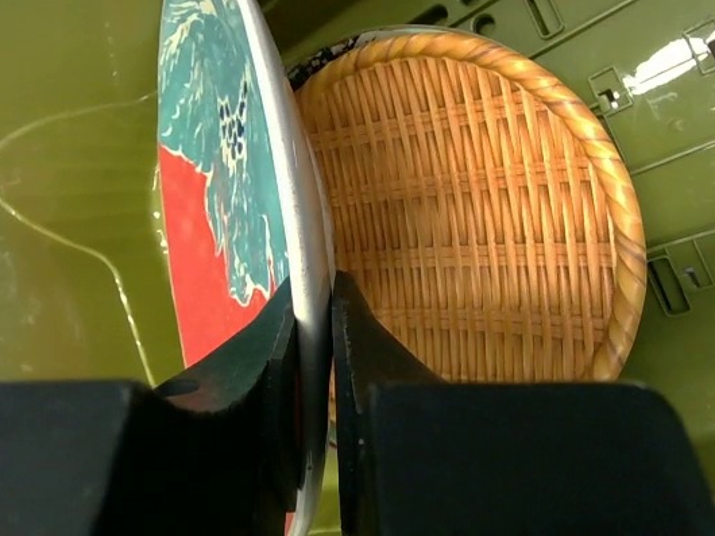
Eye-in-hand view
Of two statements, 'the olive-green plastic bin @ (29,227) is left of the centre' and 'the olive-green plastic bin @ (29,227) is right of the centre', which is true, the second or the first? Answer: the first
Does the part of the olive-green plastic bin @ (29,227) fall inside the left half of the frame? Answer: yes
